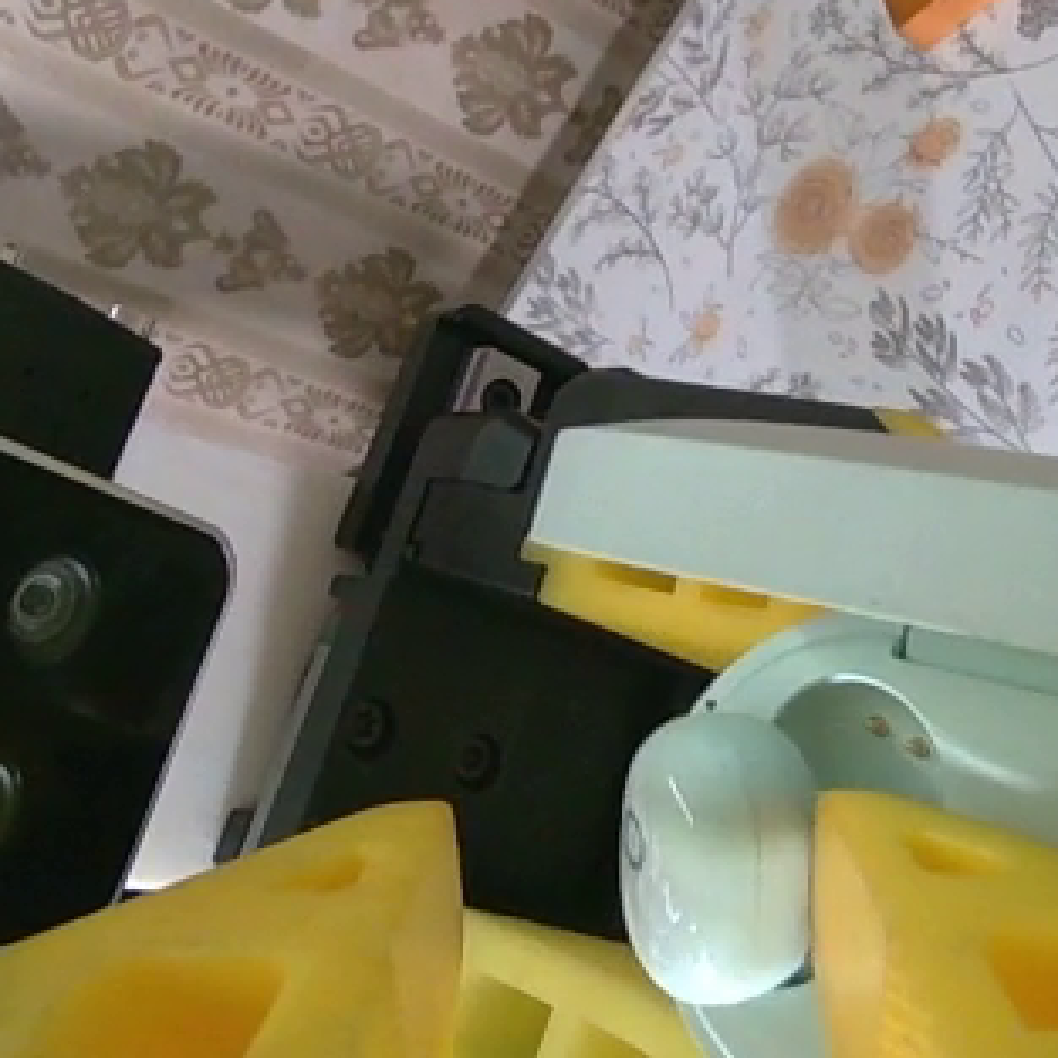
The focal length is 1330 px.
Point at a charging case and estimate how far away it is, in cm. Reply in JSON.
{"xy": [1039, 647], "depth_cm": 6.6}
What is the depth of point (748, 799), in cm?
9.5
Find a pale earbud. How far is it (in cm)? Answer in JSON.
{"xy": [725, 792], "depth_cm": 9.5}
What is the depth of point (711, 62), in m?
0.597
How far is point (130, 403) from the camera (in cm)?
13.4
